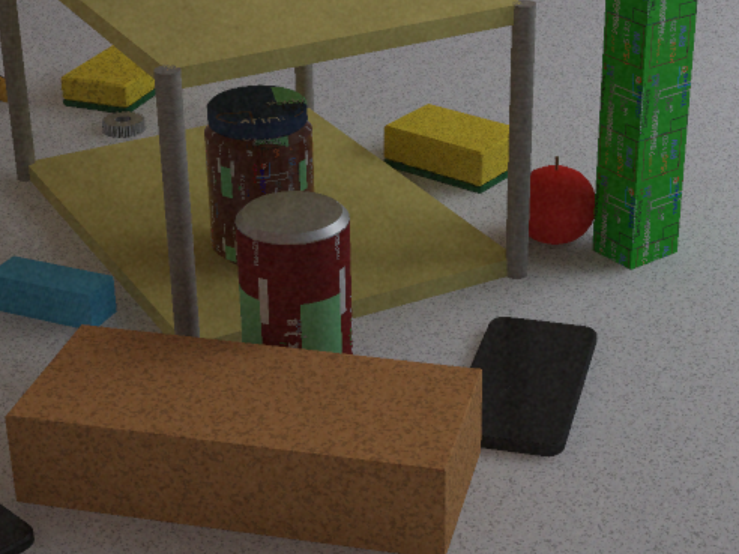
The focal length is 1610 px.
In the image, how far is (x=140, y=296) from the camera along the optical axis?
1.080 m

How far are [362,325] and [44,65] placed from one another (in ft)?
1.926

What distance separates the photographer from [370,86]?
1.449 meters

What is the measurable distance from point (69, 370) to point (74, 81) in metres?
0.550

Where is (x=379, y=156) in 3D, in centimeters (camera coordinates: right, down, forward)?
(0.8, -9.8, 130.6)

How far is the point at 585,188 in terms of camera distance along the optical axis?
1135mm

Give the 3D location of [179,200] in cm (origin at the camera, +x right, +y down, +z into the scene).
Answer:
(-11.3, -4.5, 95.8)

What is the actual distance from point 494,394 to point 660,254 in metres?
0.231

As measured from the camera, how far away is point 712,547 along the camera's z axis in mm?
841

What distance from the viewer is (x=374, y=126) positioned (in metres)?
1.363

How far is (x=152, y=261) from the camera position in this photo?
1.115 metres

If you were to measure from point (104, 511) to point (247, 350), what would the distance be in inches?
4.75

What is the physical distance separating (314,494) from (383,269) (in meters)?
0.292

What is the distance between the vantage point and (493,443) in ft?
3.025

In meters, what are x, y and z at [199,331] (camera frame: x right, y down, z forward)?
(-0.106, 0.034, 1.006)

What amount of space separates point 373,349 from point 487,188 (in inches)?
10.13

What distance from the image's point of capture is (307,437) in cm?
83.8

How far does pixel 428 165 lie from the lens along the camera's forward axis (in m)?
1.259
